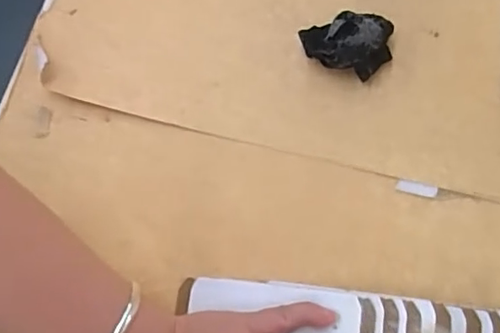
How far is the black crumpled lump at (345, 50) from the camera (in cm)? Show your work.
Opposite edges: (298, 33), (393, 33)
Actual size: about 7.5 cm
Size in the image = 393 - 298 = 95 px
Focal length: about 550 px
Distance from the camera = focal length * actual size / size in the image = 550 * 7.5 / 95 = 43.4 cm
